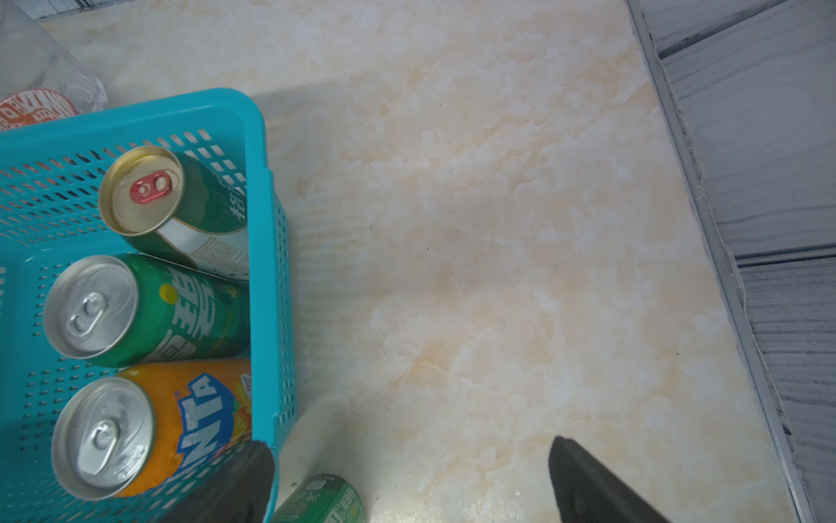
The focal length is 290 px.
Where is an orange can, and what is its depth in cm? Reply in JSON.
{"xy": [155, 420], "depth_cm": 15.0}
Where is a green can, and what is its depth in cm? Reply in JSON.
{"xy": [132, 309], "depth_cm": 16.0}
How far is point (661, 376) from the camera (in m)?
0.238
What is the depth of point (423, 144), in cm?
29.2
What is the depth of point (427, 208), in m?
0.279
